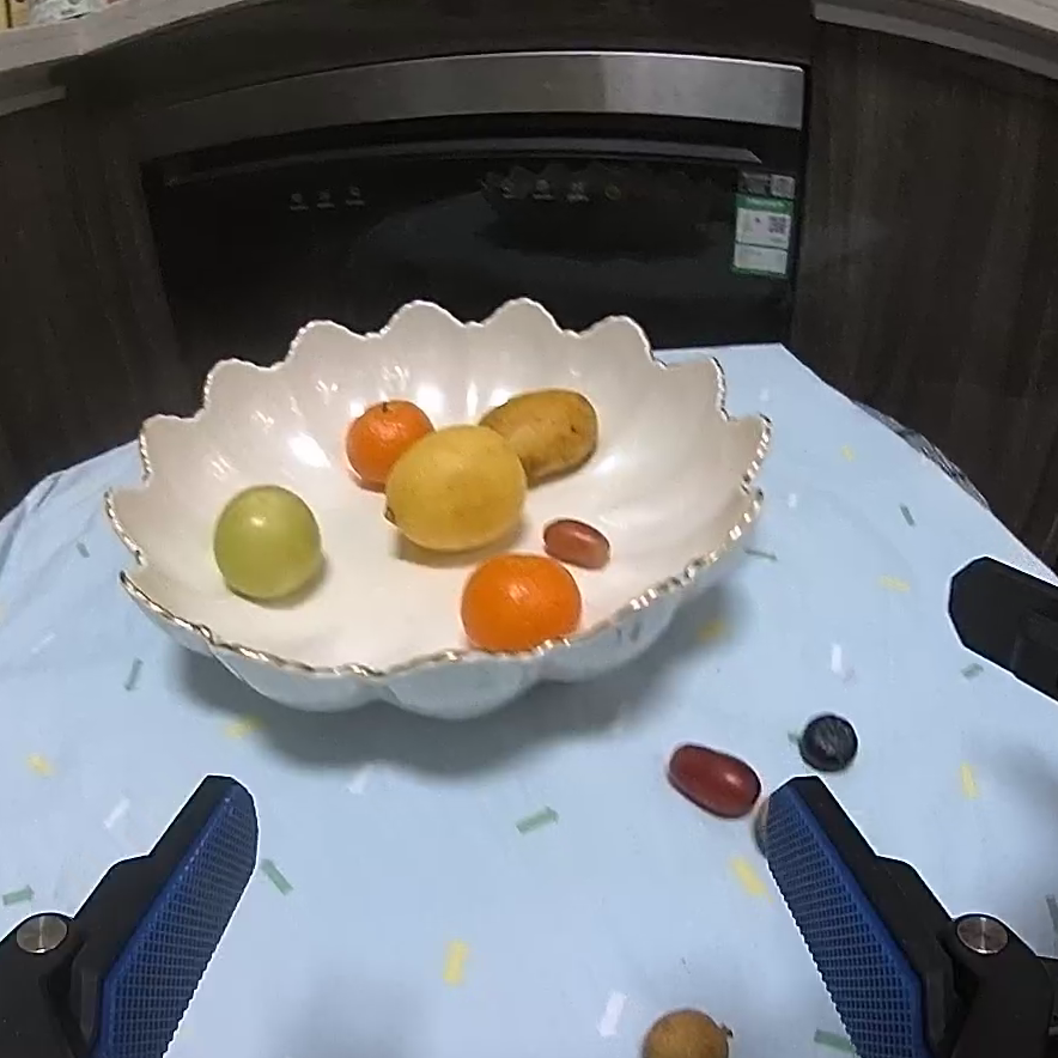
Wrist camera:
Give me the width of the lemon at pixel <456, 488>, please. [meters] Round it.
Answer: roughly 0.06 meters
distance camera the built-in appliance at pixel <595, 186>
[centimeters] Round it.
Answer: It's 51 centimeters away.
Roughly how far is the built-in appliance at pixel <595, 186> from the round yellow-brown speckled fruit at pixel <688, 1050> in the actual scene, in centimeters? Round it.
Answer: ~56 centimeters
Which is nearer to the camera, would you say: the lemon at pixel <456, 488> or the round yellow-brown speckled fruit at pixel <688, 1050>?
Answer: The round yellow-brown speckled fruit, it seems.
